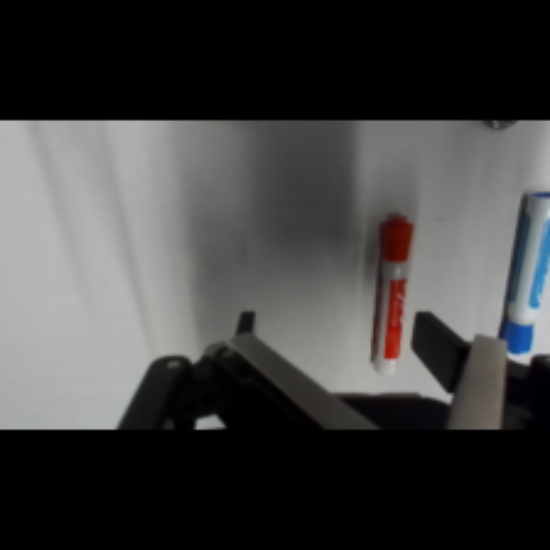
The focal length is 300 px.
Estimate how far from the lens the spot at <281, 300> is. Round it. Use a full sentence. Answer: The depth of the spot at <281, 300> is 0.22 metres.
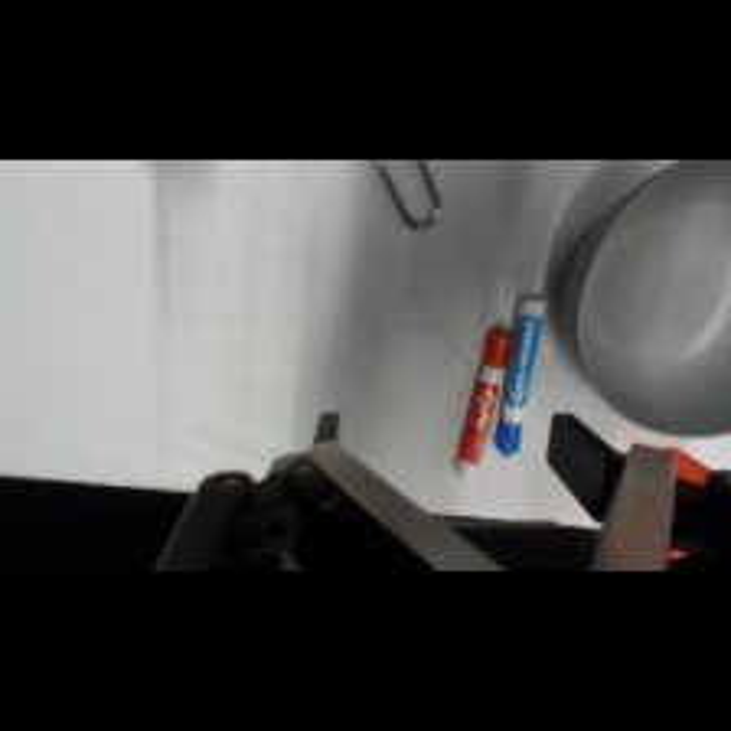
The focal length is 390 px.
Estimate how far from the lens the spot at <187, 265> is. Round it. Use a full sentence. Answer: The depth of the spot at <187, 265> is 0.29 metres.
